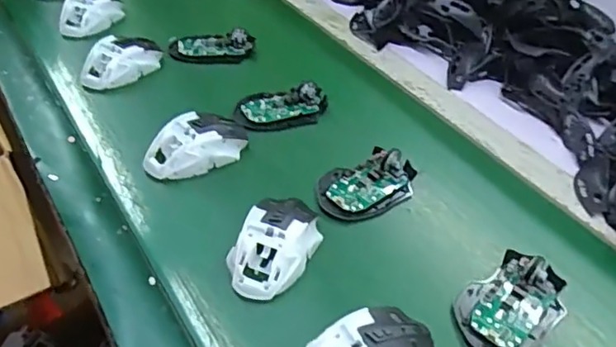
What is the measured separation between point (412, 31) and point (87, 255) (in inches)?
22.89

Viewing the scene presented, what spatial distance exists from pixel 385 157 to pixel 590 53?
14.19 inches

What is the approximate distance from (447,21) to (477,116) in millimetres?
183

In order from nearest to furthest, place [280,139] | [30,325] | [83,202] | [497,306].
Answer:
[497,306] < [83,202] < [280,139] < [30,325]

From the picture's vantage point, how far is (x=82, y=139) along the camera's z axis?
646 mm

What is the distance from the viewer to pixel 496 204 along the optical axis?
607 millimetres

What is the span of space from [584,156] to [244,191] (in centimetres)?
40.0

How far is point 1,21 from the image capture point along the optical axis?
2.648 feet

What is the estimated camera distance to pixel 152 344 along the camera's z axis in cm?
44.7

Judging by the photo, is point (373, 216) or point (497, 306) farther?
point (373, 216)

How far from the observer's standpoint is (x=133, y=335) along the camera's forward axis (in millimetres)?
445

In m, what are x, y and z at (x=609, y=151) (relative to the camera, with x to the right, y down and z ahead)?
(0.355, -0.026, 0.680)

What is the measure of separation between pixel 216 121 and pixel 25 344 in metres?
0.467

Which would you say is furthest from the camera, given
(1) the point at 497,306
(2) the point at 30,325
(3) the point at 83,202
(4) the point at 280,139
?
(2) the point at 30,325

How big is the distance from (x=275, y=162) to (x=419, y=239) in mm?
181

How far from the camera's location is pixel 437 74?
31.85 inches

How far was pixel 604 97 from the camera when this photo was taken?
0.742 metres

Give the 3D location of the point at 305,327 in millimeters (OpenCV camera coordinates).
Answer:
(-2, 129, 484)

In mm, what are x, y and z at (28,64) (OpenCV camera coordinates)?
(-362, -141, 749)

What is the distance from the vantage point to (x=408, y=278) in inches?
20.88

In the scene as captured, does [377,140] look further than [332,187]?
Yes

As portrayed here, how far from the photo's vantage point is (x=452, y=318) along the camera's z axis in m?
0.492

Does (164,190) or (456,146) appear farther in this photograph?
(456,146)
